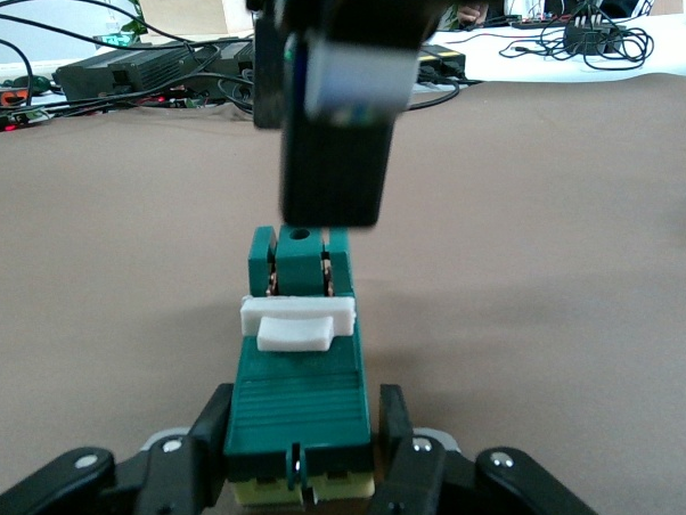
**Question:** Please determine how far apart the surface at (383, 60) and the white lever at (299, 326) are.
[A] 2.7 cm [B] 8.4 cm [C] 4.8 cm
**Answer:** B

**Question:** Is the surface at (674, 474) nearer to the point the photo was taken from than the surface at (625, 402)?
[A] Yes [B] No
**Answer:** A

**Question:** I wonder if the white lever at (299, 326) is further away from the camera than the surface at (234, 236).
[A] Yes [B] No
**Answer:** B

